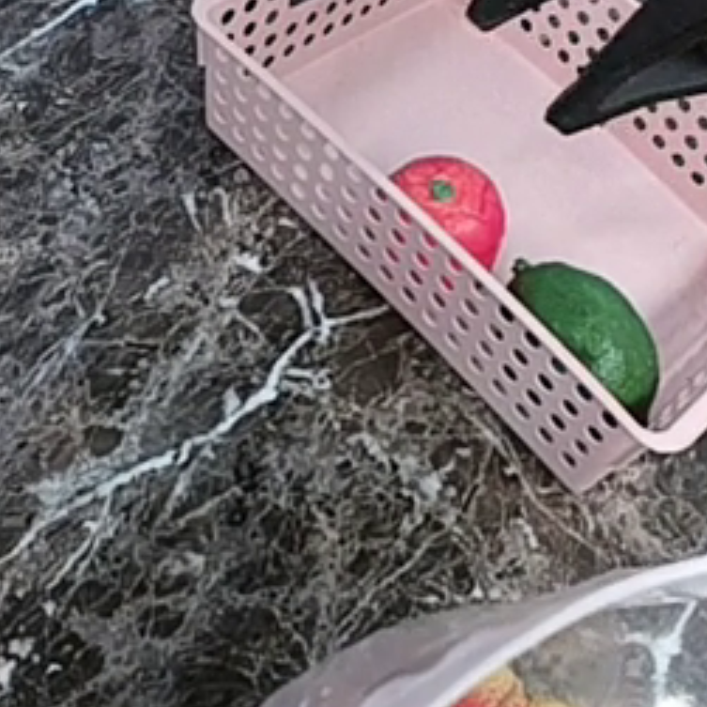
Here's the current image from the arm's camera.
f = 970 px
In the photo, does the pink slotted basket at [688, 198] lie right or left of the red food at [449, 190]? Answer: right
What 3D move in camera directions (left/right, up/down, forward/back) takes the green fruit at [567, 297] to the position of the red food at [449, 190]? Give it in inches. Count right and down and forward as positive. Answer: (-1.8, -2.0, 0.8)
